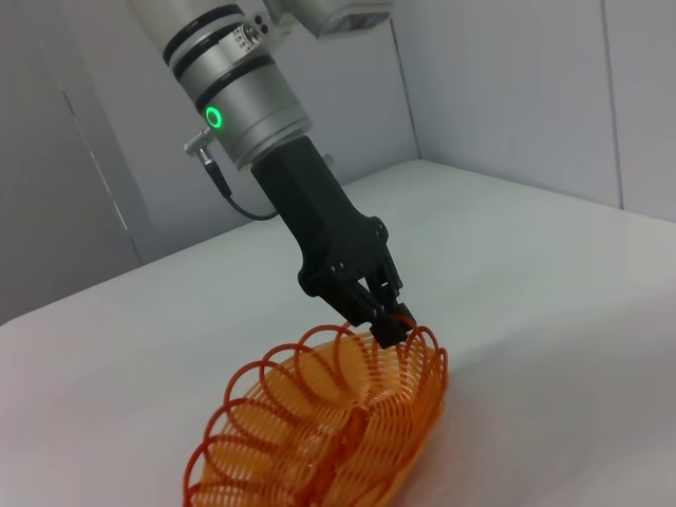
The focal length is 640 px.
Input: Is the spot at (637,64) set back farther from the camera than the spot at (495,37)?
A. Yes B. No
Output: B
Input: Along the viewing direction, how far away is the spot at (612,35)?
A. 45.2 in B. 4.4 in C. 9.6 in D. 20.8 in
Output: D
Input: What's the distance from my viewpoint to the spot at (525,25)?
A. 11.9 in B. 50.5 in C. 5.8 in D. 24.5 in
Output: D
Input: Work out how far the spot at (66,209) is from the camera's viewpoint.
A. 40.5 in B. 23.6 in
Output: A
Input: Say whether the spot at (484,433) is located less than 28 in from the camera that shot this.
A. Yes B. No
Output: A
